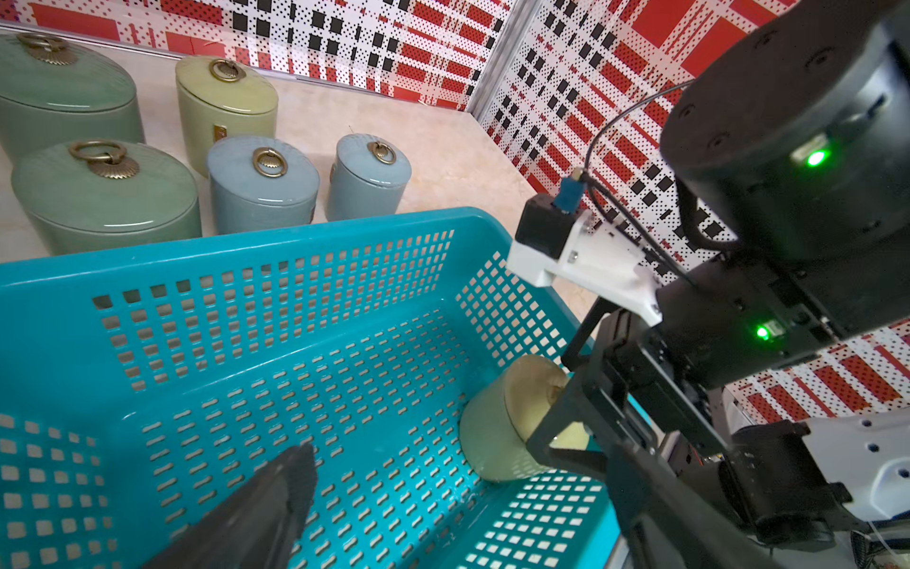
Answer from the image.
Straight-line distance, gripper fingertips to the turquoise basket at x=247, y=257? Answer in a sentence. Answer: The separation between the fingertips and the turquoise basket at x=247, y=257 measures 176 mm.
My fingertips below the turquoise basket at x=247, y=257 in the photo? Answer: Yes.
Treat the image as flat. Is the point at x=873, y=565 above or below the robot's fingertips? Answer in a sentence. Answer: The point at x=873, y=565 appears below the robot's fingertips in the image.
